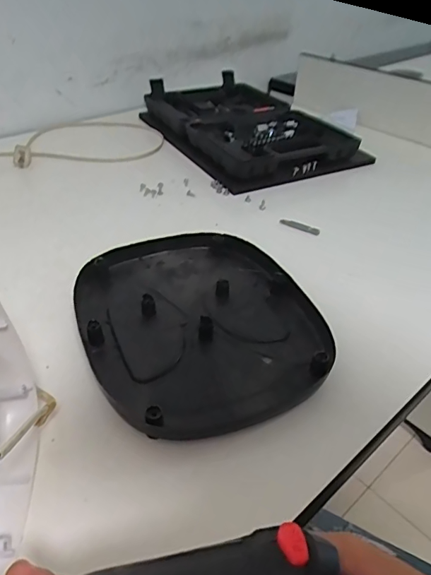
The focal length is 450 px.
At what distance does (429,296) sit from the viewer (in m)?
1.146

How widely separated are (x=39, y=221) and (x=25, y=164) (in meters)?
0.154

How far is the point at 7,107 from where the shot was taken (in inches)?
29.28

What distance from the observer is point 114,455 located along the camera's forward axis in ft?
0.953

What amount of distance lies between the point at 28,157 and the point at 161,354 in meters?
0.431

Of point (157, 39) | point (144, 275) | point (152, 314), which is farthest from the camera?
point (157, 39)

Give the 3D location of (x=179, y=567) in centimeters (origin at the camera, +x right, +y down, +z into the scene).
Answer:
(-1.4, 10.7, 17.3)

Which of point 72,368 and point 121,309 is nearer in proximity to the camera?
point 72,368

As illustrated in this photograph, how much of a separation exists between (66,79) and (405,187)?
59.8cm

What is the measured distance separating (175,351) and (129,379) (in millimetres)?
45

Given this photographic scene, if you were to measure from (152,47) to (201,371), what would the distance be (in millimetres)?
722

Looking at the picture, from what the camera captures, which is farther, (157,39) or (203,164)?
(157,39)

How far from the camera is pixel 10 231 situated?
1.646 feet

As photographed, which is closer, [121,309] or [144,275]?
[121,309]

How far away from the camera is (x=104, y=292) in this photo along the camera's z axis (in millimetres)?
410

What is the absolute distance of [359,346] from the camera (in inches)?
53.06

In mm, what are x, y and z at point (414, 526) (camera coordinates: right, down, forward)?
(427, 513, 968)

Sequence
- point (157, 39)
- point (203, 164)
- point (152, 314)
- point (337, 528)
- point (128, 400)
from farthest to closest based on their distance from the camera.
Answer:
point (157, 39)
point (203, 164)
point (337, 528)
point (152, 314)
point (128, 400)

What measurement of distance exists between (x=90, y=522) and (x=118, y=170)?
1.626ft

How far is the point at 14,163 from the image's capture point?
63.3 cm

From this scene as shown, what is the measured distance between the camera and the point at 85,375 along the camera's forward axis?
33.4cm

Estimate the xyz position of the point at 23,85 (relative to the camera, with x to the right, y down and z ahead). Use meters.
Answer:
(-0.309, -0.325, 0.725)

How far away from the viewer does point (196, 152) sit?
0.664m
